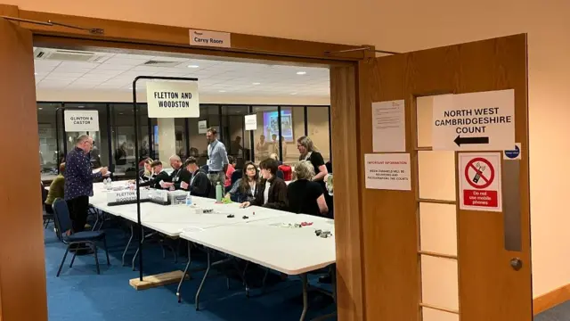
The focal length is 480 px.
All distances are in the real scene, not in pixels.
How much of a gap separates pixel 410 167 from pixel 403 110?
306mm

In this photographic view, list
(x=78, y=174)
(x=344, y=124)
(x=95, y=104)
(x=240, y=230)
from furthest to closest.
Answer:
(x=95, y=104) → (x=78, y=174) → (x=240, y=230) → (x=344, y=124)

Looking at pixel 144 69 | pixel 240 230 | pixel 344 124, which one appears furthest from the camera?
pixel 144 69

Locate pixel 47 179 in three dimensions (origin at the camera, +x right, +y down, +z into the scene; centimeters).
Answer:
(-517, 42, 1045)

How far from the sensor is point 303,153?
6.94 metres

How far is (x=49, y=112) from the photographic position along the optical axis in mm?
10547

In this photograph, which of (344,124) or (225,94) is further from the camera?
(225,94)

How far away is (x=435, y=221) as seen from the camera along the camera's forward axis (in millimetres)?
3016

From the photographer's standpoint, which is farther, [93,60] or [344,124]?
[93,60]

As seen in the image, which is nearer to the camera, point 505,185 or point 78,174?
point 505,185

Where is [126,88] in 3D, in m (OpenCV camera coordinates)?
(-3.34, -1.51, 10.07)

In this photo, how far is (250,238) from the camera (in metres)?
3.82

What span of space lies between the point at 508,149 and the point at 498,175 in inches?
5.2

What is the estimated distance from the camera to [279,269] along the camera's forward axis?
295 centimetres

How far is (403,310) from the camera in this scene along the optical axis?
8.63ft

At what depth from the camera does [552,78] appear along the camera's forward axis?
3.92 m

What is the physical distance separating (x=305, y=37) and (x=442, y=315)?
1.94 metres

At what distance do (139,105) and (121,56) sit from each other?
460 centimetres

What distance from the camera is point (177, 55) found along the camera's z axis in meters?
2.33

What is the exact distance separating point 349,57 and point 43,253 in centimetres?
181

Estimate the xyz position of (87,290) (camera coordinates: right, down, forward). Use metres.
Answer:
(-2.03, 1.33, 4.93)

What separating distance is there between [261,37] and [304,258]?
1483 millimetres

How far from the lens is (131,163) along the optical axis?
11.7 metres
